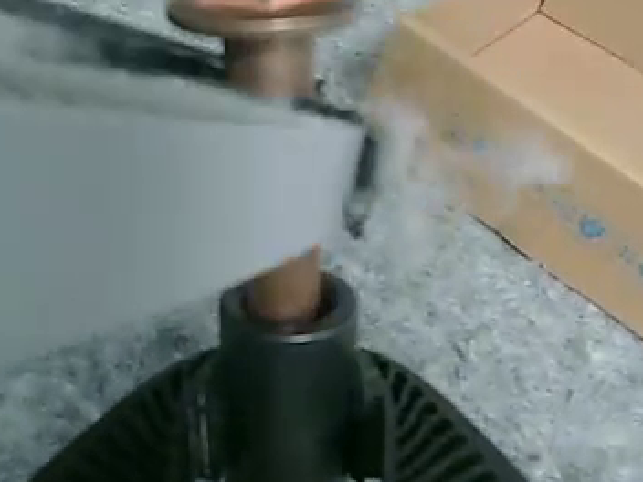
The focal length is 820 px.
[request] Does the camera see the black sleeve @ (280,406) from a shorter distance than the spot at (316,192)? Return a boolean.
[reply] False
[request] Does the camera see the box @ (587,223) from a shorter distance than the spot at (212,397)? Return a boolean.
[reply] False
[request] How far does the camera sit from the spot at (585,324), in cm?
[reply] The camera is 27.0 cm from the spot at (585,324).
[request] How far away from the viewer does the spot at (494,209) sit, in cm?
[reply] Estimated at 28.4 cm.
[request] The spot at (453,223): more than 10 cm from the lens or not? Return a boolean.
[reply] True
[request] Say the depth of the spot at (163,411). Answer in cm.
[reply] Depth: 10.8 cm.
